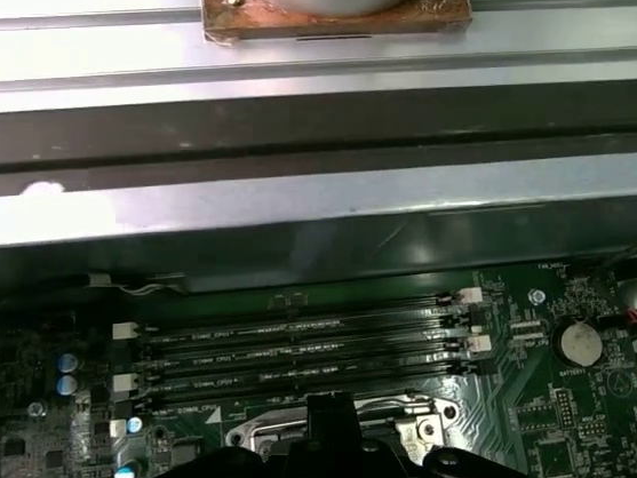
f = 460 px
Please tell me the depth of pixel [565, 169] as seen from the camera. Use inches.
It's 3 in away.
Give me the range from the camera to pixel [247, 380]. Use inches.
The depth is 8 in.
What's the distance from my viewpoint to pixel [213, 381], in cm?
I'd say 20 cm.
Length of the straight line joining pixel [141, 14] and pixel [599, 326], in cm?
That's roughly 29 cm.
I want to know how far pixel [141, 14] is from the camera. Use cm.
It's roughly 25 cm from the lens.
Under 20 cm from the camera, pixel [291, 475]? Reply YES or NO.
YES
